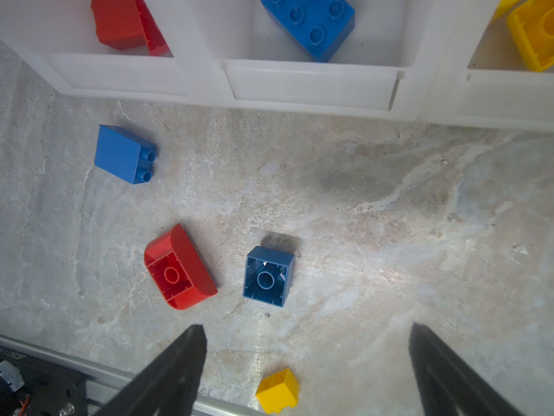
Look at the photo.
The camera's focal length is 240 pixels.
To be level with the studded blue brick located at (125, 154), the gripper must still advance 11.9 centimetres.
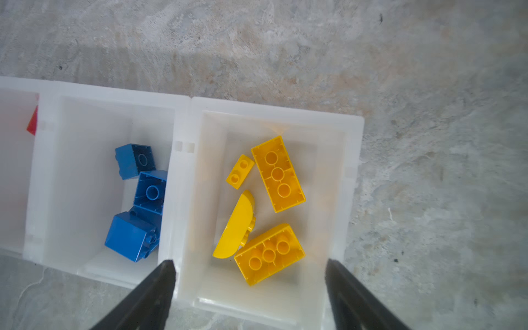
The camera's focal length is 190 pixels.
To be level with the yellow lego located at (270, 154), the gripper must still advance 10.7 centimetres.
